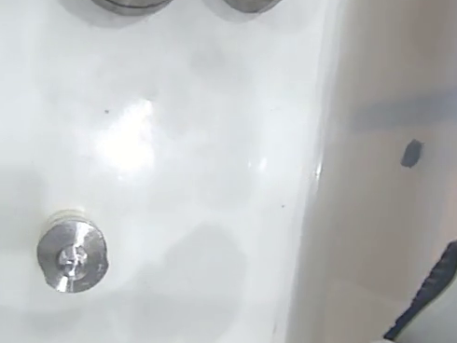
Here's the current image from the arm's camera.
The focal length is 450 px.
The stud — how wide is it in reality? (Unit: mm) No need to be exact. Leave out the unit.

24

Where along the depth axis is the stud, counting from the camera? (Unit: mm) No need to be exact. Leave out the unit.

150

